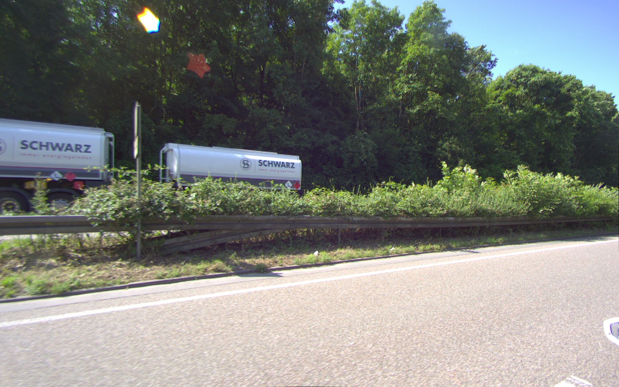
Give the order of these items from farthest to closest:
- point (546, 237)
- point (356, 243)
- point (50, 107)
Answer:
point (50, 107) → point (546, 237) → point (356, 243)

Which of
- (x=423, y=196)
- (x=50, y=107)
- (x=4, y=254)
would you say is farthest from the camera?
(x=50, y=107)

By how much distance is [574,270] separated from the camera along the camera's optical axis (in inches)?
263

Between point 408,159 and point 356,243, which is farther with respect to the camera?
point 408,159

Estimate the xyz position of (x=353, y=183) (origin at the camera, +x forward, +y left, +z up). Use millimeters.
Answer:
(28110, -3697, 1067)

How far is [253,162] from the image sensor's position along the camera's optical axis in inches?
574

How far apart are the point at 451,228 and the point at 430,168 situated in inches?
1011

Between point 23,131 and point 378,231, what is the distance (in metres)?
12.0

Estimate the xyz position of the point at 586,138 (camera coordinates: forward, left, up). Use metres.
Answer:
(57.27, -49.60, 9.89)

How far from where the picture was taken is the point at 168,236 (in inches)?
261

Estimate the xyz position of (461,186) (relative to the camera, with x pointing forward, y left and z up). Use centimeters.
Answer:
(1127, -531, 33)

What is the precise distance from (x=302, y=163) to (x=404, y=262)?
32.1 feet

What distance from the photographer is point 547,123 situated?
5039 cm

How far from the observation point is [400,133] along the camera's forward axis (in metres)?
35.9

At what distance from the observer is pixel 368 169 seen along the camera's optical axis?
2924 centimetres

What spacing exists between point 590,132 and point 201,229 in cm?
7276

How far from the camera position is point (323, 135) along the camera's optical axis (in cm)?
2624

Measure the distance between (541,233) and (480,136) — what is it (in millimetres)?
35043

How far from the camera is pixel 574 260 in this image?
7.58 meters

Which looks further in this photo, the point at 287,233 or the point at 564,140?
the point at 564,140

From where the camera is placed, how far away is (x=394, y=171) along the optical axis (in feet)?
103

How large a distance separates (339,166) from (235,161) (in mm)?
14729
